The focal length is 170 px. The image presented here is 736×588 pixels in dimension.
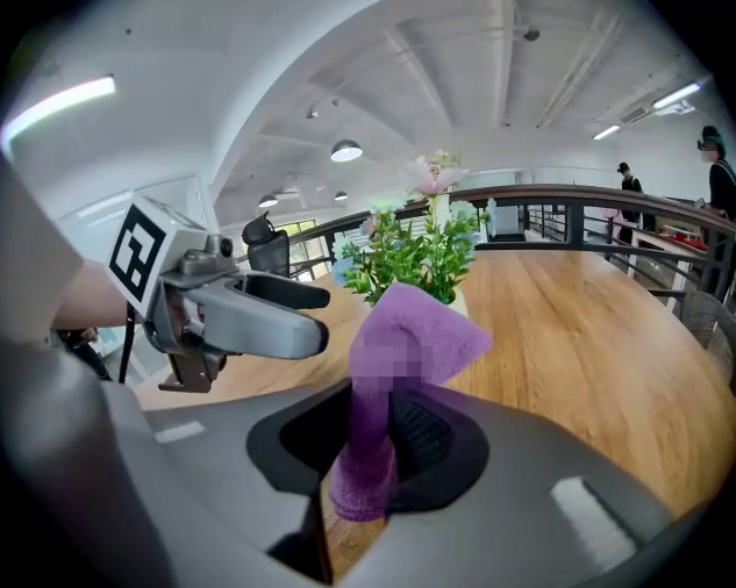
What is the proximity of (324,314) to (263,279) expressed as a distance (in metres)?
0.223

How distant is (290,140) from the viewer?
9.529 ft

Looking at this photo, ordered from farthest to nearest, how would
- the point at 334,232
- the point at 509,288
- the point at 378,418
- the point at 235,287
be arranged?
the point at 334,232 > the point at 509,288 > the point at 235,287 > the point at 378,418

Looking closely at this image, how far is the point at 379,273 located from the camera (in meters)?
0.174

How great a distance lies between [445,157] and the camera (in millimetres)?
348

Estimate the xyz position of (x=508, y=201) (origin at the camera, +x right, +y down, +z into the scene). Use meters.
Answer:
(0.536, -0.352, 0.510)

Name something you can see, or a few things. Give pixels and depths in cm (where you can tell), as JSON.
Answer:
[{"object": "cloth", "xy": [398, 346], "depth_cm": 10.0}, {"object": "plant", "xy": [421, 259]}]

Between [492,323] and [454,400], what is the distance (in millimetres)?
214

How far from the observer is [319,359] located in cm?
25.0

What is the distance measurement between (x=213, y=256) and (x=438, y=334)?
0.604ft

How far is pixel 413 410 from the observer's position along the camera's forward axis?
0.072 metres

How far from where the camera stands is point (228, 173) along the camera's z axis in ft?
5.540

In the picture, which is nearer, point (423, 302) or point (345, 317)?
point (423, 302)

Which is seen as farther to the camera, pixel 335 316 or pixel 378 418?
pixel 335 316

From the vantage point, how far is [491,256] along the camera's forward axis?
0.497 metres

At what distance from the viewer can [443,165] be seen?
0.354 metres

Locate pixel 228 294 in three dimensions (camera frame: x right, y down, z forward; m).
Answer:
(-0.086, 0.001, 0.092)

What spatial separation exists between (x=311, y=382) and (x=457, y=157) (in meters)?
0.558
